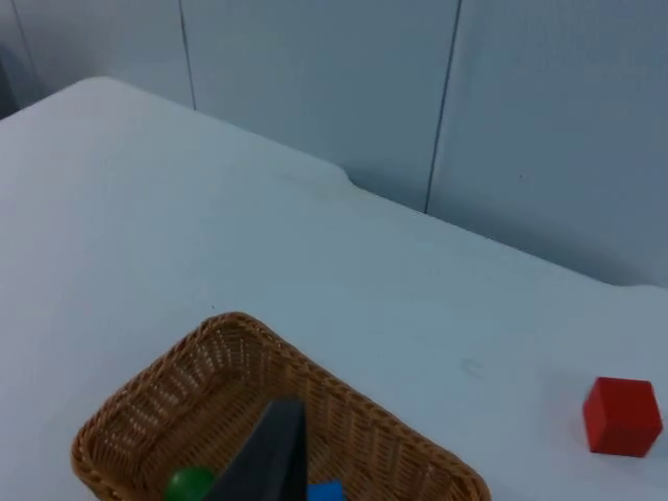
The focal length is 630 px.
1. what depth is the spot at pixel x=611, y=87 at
637 millimetres
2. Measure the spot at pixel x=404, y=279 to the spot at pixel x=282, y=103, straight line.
325 millimetres
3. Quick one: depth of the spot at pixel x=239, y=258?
749 millimetres
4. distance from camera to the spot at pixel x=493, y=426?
595 millimetres
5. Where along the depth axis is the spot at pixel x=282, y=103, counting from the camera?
889 millimetres
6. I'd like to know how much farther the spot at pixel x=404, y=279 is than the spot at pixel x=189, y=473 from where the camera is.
246 millimetres
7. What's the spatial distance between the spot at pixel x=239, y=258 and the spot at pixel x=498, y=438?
352 millimetres
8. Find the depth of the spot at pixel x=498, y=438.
584 millimetres
